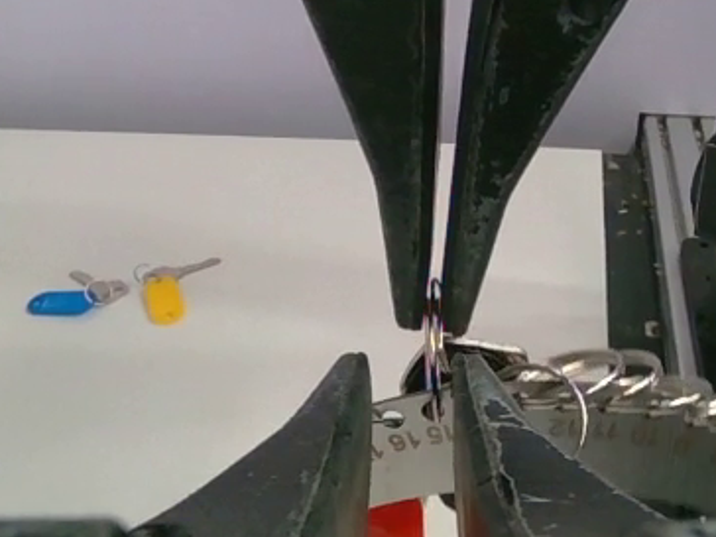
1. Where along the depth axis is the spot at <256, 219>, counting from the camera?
Roughly 66.6 centimeters.
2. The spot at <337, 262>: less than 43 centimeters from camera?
No.
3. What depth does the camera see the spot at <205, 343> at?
Roughly 54.5 centimeters.
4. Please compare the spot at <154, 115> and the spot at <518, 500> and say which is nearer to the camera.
The spot at <518, 500>.
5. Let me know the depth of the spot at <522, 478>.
Roughly 8.9 centimeters.
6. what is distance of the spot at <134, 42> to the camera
Roughly 81.8 centimeters.
